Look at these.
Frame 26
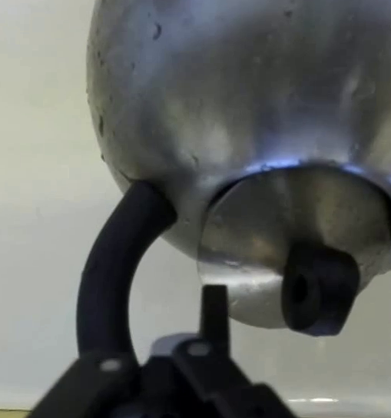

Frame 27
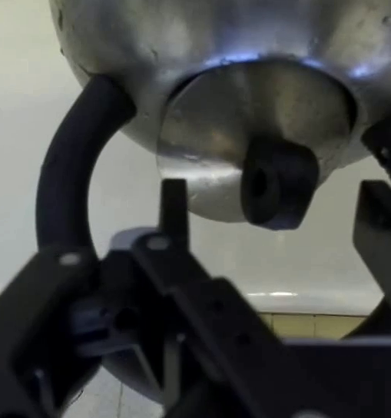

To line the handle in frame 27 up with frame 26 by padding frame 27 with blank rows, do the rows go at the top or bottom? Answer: top
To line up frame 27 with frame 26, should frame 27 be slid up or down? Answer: down
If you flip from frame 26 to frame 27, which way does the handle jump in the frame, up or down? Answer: up
